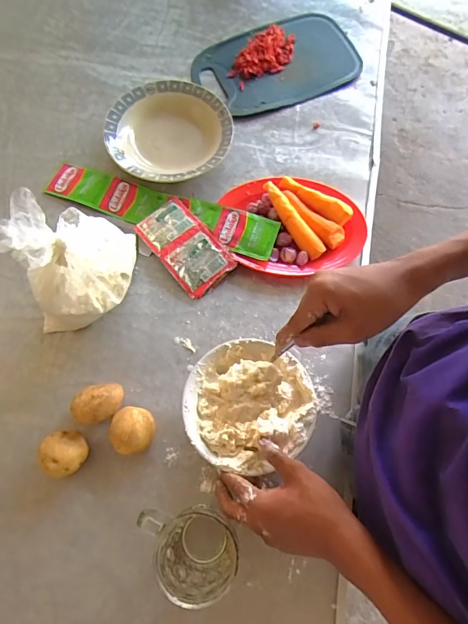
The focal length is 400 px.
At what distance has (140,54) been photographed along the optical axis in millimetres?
701

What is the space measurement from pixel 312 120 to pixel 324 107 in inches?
1.43

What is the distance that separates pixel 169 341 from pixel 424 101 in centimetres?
164.1

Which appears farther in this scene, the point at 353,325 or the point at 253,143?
the point at 253,143

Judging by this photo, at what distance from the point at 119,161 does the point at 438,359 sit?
521mm

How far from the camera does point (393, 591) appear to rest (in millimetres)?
315

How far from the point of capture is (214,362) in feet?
1.620

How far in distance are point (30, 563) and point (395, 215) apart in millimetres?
1447

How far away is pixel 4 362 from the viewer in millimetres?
529

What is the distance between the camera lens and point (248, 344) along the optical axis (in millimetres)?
495

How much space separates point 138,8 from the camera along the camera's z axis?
73.1cm

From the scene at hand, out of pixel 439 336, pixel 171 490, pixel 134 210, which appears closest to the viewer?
pixel 439 336

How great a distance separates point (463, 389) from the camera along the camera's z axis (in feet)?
0.999

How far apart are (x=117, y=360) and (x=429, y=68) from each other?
1.827 metres

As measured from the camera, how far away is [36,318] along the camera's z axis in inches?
21.49

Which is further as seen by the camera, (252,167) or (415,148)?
(415,148)

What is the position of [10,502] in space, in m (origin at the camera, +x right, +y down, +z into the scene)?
(-0.268, 0.229, 0.475)

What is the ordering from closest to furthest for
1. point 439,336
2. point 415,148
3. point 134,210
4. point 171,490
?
point 439,336, point 171,490, point 134,210, point 415,148

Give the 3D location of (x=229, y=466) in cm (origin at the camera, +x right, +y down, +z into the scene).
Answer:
(-0.5, 17.2, 44.1)

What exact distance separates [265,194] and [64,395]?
0.407 meters

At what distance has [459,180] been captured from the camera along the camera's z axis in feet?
5.012

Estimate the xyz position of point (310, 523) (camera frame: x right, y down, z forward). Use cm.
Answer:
(7.1, 19.5, 36.5)

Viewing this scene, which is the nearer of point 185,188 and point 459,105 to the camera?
point 185,188
